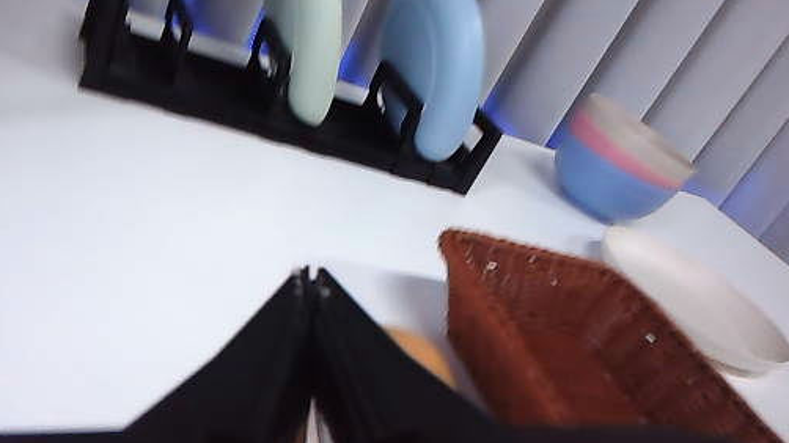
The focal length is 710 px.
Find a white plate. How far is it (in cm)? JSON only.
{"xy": [730, 329], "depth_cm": 72.3}
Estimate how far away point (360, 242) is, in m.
0.57
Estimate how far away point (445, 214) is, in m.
0.68
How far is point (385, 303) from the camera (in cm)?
50.7
